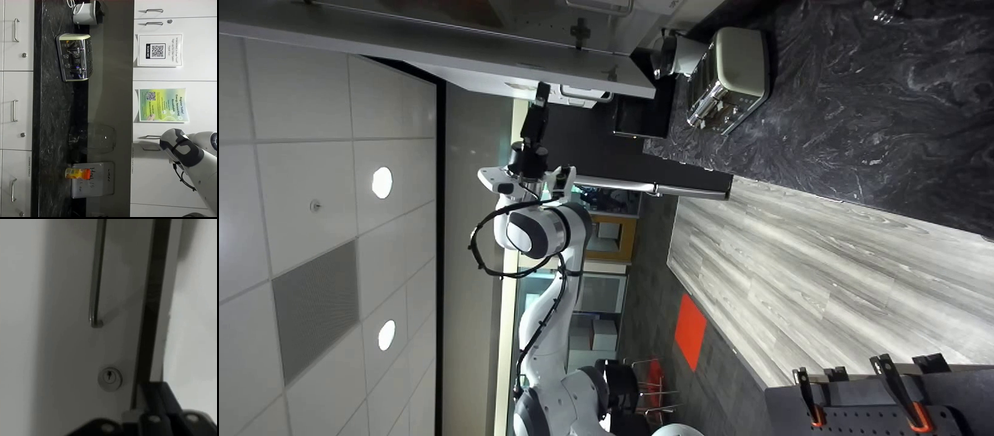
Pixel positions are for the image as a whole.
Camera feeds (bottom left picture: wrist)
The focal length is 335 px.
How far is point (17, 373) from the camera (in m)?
0.348
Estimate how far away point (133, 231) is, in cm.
29.5
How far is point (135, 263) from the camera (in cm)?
30.0
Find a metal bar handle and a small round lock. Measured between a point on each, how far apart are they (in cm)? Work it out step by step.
Metal bar handle: pixel (97, 265), depth ~ 29.7 cm
Small round lock: pixel (111, 379), depth ~ 32.4 cm
Difference across the image ~ 10.4 cm
Depth difference = 32.4 - 29.7 = 2.7 cm
Distance = sqrt(difference across the image**2 + depth difference**2) = sqrt(10.4**2 + 2.7**2) = 10.7 cm
